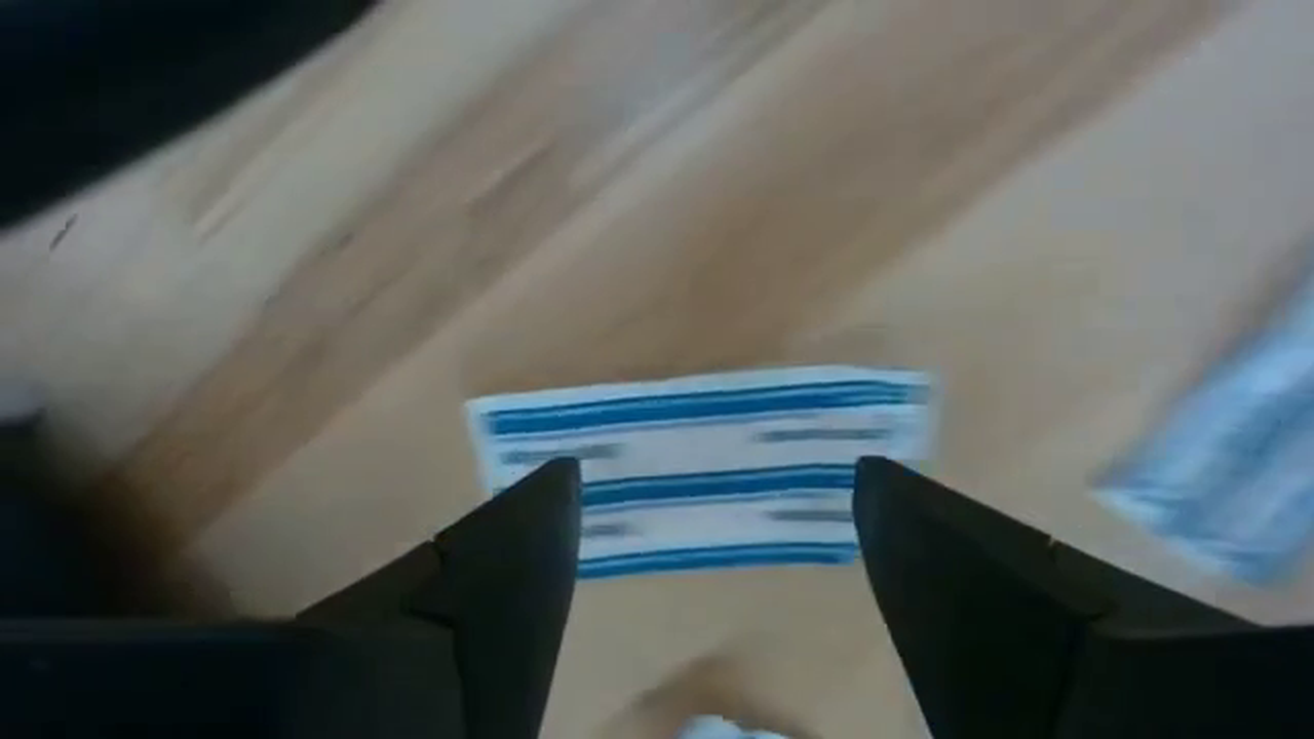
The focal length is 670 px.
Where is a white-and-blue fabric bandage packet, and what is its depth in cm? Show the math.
Pixel: (719, 454)
Edge pixels: (699, 377), (710, 567)
Size in pixels = √((710 - 699)² + (567 - 377)²) = 190 px
Physical size ≈ 4.1 cm
Distance = focal length × physical size / size in pixels = 670 × 4.1 / 190 = 14.5 cm
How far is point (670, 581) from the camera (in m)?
0.141
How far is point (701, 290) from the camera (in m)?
0.128
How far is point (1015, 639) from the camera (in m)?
0.067
